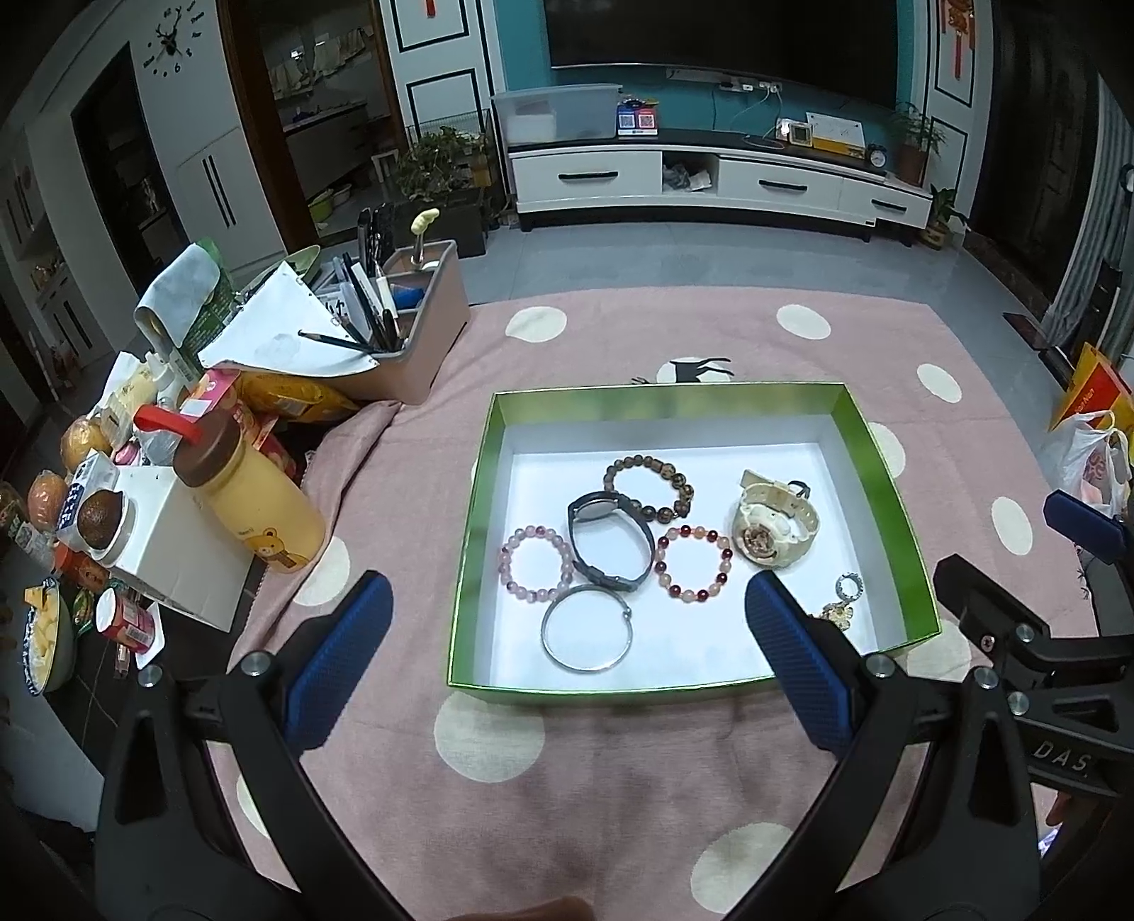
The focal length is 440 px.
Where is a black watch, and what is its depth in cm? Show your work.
Pixel: (592, 506)
Endpoints: (602, 491), (621, 591)
Span in the image = sqrt((621 - 602)^2 + (591 - 491)^2) = 102 px
Real span ≈ 6.9 cm
Distance from the camera = focal length * real span / span in the image = 440 * 6.9 / 102 = 29.8 cm
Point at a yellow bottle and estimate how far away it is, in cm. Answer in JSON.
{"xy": [254, 500], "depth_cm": 25.8}
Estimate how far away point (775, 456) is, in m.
0.340
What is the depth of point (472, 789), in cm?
20.3
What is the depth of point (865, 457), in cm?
26.4
